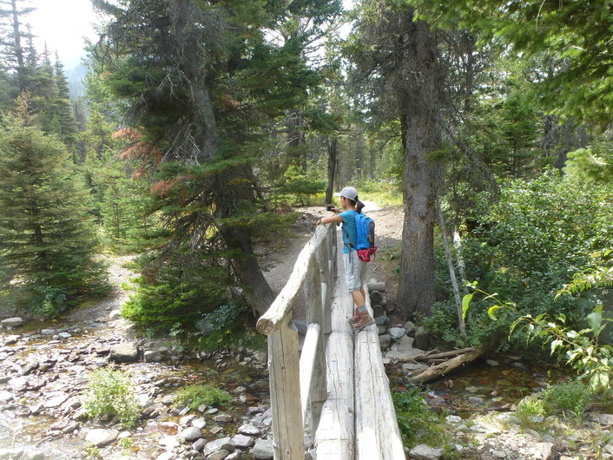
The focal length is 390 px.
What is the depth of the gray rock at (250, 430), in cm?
683.2
